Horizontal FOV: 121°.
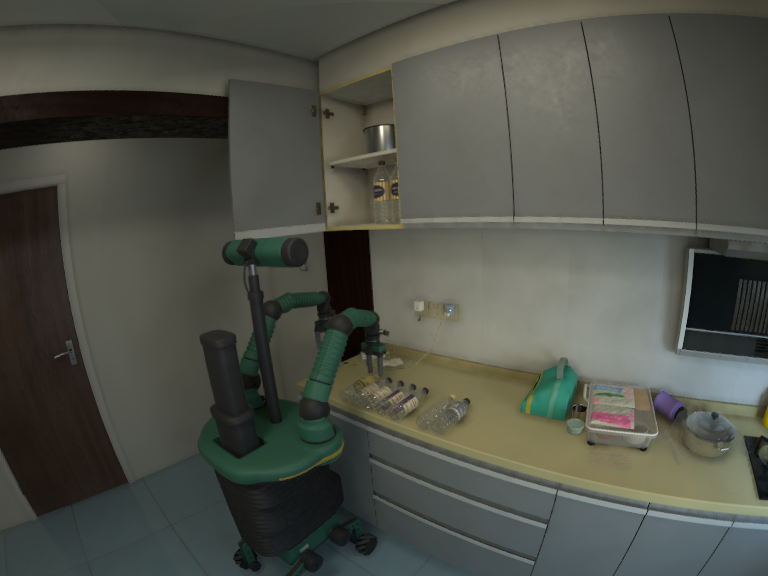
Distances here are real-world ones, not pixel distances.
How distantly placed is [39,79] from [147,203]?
1.300m

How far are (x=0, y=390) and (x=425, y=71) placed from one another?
108.87 inches

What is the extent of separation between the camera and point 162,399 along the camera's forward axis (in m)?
2.091

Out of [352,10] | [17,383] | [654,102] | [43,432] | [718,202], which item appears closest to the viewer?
[718,202]

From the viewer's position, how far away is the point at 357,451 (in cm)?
152.0

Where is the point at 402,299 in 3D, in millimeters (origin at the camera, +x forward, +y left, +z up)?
(1954, -99, -62)

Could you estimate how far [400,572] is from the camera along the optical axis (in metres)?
1.361

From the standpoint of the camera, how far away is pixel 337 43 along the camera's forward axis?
1.446m

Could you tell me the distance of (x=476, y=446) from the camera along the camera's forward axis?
3.739 ft

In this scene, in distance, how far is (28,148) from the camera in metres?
1.252

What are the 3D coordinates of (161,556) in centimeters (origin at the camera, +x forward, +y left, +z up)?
(131.1, 118.7, -143.2)

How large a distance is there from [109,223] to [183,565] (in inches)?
77.96

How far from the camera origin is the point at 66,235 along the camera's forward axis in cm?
152.7

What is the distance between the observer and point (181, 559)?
1325 mm

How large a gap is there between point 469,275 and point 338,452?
979 millimetres

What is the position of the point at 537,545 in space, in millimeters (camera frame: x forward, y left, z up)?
(1008, -556, -933)

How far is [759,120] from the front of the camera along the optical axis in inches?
21.72

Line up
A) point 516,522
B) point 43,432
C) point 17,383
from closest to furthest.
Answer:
point 516,522 → point 17,383 → point 43,432

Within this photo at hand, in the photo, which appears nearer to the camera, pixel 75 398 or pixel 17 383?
pixel 17 383

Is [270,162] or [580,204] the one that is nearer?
[580,204]

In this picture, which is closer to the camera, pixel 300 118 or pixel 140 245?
pixel 300 118

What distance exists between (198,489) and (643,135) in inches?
112.45

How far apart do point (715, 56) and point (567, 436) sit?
4.424 ft
